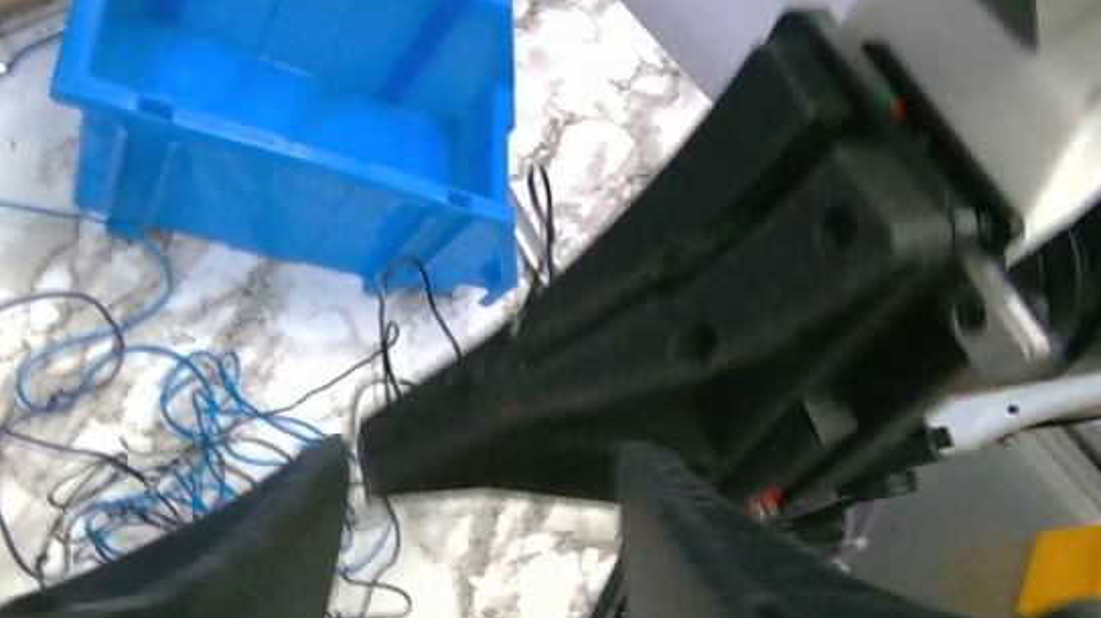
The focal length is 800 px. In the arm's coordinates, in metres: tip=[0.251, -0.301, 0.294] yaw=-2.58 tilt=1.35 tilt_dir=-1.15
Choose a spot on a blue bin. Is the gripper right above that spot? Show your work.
Blue bin: at (288, 84)
Going straight down, the gripper lands at: (414, 502)
Gap right in the picture ≈ 0.000 m
Gap up in the picture ≈ 0.307 m
Picture right, in the arm's axes = (cos(yaw), sin(yaw)) = (cos(-2.58), sin(-2.58)) = (-0.846, -0.533)
Picture up, in the arm's axes = (-sin(yaw), cos(yaw)) = (0.533, -0.846)
Move = gap right × picture right + gap up × picture up = 0.000 × (-0.846, -0.533) + 0.307 × (0.533, -0.846) = (0.164, -0.260) m
New position = tip + move = (0.251, -0.301) + (0.164, -0.260) = (0.415, -0.561) m
Length of the move = √(0.164² + (-0.260)²) = 0.307 m
Lined up (within 0.02 m)? 0.307 ≥ 0.02, so no
